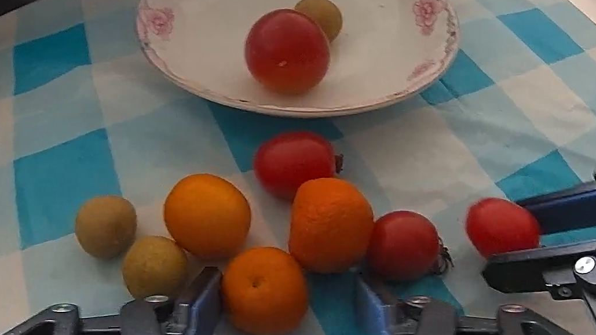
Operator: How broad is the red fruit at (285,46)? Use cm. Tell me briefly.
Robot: roughly 4.1 centimetres
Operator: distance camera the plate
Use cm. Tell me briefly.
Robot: Somewhere near 25.0 centimetres.
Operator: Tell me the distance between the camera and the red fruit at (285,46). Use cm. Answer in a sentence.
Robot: The camera is 19.7 centimetres from the red fruit at (285,46).
